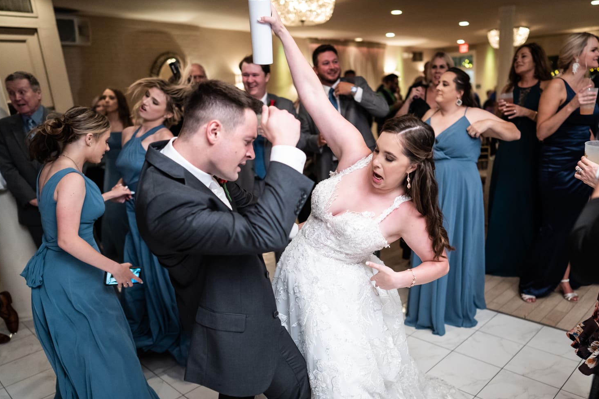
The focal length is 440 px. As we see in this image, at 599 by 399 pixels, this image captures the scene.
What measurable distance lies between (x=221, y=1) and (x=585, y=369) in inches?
241

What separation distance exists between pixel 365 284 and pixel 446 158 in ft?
4.55

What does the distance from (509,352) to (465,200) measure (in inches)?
39.0

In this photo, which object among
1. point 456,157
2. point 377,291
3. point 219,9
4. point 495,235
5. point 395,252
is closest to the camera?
point 377,291

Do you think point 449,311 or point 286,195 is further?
point 449,311

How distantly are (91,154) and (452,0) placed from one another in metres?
6.42

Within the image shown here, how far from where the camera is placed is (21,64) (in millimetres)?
4474

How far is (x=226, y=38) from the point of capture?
349 inches

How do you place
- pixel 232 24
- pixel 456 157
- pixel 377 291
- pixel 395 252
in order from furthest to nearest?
pixel 232 24 > pixel 395 252 > pixel 456 157 > pixel 377 291

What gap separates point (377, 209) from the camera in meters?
1.92

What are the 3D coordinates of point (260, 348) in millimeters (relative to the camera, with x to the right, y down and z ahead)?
(-123, 479, 1407)

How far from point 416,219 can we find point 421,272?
23cm

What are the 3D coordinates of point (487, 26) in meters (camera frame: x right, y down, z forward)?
(4.33, -3.99, 10.13)

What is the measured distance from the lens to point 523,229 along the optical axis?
372cm

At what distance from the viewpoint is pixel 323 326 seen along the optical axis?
1.78m

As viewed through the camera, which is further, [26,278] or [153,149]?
[26,278]

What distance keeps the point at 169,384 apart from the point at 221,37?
25.0ft

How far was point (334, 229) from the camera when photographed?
1887mm

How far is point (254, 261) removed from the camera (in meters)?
1.42

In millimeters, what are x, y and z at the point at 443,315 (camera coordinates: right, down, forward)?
(965, 779, 2947)

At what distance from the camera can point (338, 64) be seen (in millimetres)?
3555

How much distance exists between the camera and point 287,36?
1.70 metres

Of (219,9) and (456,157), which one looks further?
(219,9)
